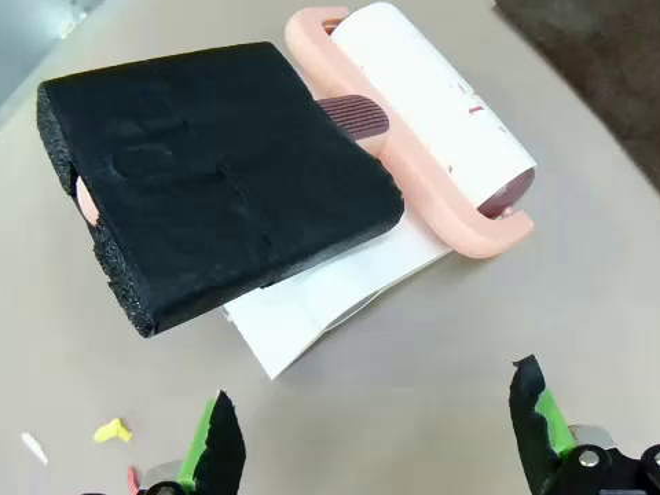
- The black foam block near [217, 180] and the surface at [490, 61]: distance, in cm? A rough figure will do.
- 19 centimeters
- Which one is closer to the lens, the black foam block near [217, 180] or the surface at [13, 228], in this image?
- the black foam block near [217, 180]
- In this picture, how far from the camera is the surface at [516, 195], in cm? A rough figure will do.
- 20 centimeters
- how far apart the surface at [498, 17] and the surface at [516, 195]
In cm, please. A rough figure will do.
- 12 centimeters
- Camera distance of the surface at [498, 17], in cm? A rough figure will do.
- 25 centimeters
- What's the camera depth reading for the surface at [380, 314], in cm? A rough figure will do.
- 24 centimeters
